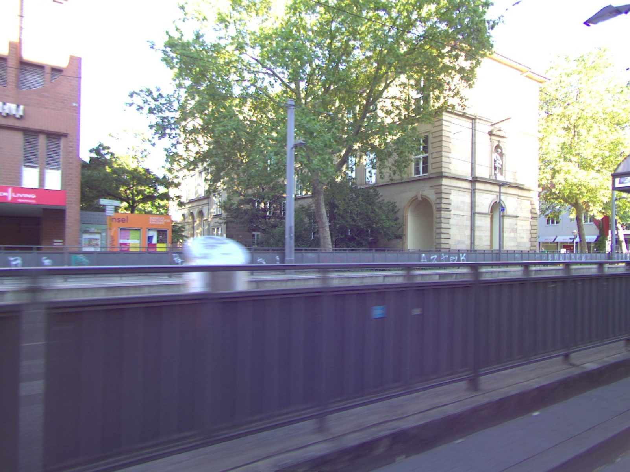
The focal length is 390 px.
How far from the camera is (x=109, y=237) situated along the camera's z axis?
871 inches

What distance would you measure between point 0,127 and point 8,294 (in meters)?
13.0

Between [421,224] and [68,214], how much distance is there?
972 inches

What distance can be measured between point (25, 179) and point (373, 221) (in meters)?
20.6

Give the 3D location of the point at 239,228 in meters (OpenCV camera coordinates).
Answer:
(-7.83, -0.74, 39.87)

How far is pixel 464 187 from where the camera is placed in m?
29.6

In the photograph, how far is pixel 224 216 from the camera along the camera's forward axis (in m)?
34.9

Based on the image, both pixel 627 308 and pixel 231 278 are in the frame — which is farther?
pixel 627 308

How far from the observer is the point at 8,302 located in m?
8.06

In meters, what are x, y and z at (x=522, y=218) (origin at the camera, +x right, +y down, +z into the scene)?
(17.81, -1.48, 34.14)

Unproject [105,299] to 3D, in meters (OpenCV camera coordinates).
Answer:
(-4.93, 1.44, 8.90)

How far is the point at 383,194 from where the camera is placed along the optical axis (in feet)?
106

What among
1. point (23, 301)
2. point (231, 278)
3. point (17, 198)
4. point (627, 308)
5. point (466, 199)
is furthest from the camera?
point (466, 199)

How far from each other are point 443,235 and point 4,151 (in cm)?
2610

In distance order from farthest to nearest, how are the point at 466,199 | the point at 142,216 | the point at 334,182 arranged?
the point at 466,199
the point at 334,182
the point at 142,216

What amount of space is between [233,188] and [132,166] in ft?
38.7

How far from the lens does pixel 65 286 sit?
28.4ft

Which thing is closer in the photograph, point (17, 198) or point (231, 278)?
point (231, 278)

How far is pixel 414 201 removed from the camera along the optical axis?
31.3 meters

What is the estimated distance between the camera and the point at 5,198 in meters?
17.0

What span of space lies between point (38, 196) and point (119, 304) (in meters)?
13.1

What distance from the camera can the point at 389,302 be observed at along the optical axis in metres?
9.28

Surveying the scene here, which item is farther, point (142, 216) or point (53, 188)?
point (142, 216)
